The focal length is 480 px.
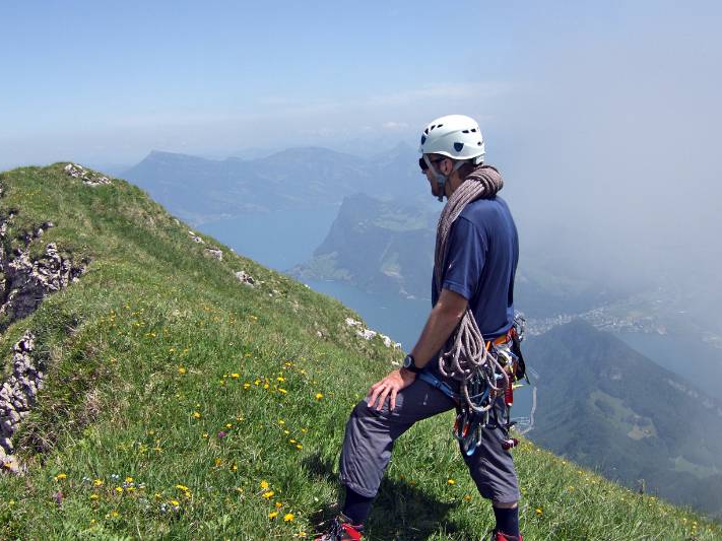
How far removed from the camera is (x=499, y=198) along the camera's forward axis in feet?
13.1

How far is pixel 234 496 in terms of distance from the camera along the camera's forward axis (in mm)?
4565

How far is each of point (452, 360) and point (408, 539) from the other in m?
1.91

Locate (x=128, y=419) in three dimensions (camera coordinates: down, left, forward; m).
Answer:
(1.74, 2.71, 5.67)

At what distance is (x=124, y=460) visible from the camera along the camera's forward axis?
15.9 ft

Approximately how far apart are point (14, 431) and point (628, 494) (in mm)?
9971

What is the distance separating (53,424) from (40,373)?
9.13 feet

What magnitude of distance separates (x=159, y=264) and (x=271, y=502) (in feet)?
54.4

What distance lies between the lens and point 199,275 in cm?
2094

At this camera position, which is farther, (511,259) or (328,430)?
(328,430)

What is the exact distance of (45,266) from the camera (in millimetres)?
17686

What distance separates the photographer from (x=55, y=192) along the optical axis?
23539 mm

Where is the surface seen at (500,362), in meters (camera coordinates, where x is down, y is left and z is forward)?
(0.84, -1.26, 4.36)

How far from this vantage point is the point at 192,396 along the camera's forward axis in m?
6.19

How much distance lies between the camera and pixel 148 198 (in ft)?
84.3

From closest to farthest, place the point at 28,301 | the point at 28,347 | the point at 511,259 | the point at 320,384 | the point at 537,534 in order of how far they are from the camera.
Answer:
the point at 511,259 < the point at 537,534 < the point at 320,384 < the point at 28,347 < the point at 28,301

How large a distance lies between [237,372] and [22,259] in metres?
16.1

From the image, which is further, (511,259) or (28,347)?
(28,347)

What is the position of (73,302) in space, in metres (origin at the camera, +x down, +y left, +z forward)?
(0.67, 5.91, 10.02)

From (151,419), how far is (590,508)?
17.5 ft

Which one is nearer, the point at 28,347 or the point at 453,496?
the point at 453,496

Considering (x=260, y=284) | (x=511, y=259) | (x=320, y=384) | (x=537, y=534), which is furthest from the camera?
(x=260, y=284)

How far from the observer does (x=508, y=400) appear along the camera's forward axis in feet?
14.3
